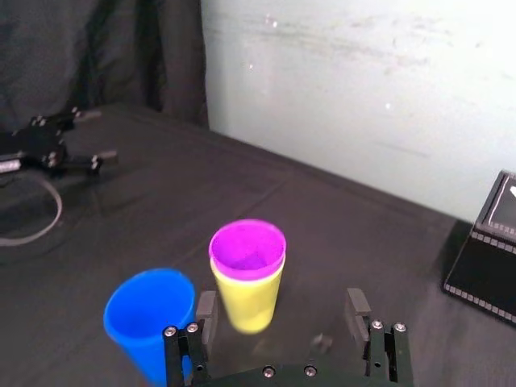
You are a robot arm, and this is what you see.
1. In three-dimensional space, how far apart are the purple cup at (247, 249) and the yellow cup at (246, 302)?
In the real scene, the purple cup at (247, 249) and the yellow cup at (246, 302) are separated by 2.1 inches, point to point.
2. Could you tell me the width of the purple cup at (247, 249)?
The purple cup at (247, 249) has a width of 2.5 inches.
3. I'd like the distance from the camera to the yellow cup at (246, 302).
In this image, the depth of the yellow cup at (246, 302) is roughly 10.4 inches.
